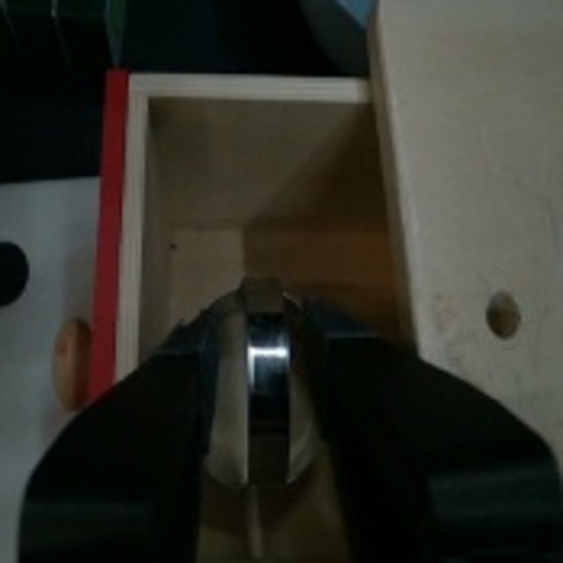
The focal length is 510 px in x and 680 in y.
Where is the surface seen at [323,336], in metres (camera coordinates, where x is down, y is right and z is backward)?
(0.010, 0.010, -0.122)

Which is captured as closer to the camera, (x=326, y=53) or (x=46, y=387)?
(x=46, y=387)

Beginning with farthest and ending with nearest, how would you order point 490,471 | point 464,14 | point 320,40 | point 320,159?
1. point 320,40
2. point 320,159
3. point 464,14
4. point 490,471

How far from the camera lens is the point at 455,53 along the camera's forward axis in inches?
5.36

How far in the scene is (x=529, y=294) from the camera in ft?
0.404

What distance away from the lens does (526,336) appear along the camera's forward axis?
12.1cm

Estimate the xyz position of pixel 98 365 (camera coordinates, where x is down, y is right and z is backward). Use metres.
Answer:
(0.016, -0.046, -0.123)

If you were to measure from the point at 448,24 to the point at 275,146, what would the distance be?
0.181 feet

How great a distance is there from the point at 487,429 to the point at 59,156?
201 mm

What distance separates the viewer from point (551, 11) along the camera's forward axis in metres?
0.145

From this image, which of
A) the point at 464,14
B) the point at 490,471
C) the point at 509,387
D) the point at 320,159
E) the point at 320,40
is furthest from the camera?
the point at 320,40

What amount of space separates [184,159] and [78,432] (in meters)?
0.096

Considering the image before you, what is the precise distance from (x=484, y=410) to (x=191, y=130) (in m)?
0.100

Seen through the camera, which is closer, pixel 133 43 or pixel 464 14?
pixel 464 14

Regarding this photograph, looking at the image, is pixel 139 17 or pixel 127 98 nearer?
pixel 127 98

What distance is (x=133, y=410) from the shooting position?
0.088 meters

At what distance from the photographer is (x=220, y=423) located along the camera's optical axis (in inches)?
5.30

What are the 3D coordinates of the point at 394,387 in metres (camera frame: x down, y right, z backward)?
(0.015, 0.021, -0.097)

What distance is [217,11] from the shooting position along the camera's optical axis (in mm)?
252

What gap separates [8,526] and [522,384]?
0.180m

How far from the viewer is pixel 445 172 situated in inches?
5.01

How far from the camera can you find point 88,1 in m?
0.200
